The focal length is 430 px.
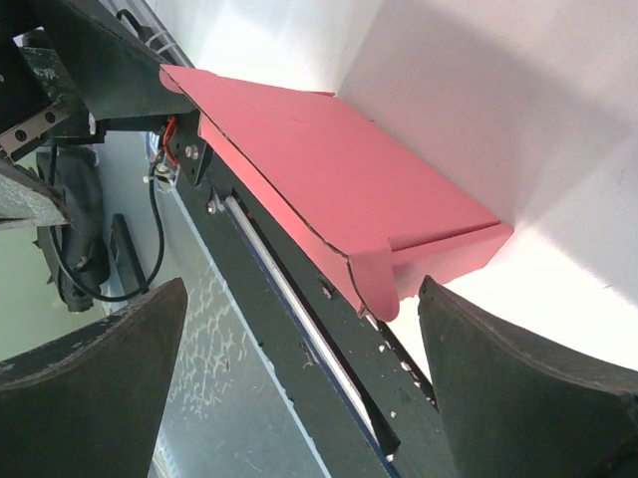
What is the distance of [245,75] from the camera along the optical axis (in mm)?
328

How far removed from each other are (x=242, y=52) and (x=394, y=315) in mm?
271

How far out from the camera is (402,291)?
147mm

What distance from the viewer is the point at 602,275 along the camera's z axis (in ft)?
0.525

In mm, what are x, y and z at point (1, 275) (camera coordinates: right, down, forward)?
(-1489, 171, 1949)

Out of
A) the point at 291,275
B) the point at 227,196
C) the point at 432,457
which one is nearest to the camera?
the point at 432,457

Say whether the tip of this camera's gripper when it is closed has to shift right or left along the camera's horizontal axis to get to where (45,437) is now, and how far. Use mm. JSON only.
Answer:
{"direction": "left", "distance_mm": 37}

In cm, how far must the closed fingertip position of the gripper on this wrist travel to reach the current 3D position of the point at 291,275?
16.7

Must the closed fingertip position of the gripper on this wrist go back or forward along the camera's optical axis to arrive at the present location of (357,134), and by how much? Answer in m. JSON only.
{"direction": "forward", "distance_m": 0.056}

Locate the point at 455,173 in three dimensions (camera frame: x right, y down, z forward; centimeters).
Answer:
(6.3, -3.0, 20.2)

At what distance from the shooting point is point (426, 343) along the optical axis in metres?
0.141

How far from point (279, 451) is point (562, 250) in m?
0.279

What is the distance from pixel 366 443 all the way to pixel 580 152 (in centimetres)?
20.1

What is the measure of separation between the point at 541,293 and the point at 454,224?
0.170 ft

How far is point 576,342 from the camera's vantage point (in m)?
0.170

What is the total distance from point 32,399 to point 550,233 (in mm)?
176

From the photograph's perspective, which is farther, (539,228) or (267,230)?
(267,230)

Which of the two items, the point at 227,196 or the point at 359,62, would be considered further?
the point at 227,196

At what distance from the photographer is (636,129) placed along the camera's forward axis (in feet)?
0.483

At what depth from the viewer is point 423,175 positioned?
0.639ft

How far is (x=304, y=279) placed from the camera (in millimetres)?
298

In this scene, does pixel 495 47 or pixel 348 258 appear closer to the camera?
pixel 348 258

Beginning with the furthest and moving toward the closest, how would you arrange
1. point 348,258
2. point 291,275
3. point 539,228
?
1. point 291,275
2. point 539,228
3. point 348,258

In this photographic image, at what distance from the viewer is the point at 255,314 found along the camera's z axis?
1.145 feet

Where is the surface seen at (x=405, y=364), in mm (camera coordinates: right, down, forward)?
(47, 70, 238)

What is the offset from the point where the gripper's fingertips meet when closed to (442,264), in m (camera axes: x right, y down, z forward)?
(0.050, -0.008, 0.007)

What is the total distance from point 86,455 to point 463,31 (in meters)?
0.203
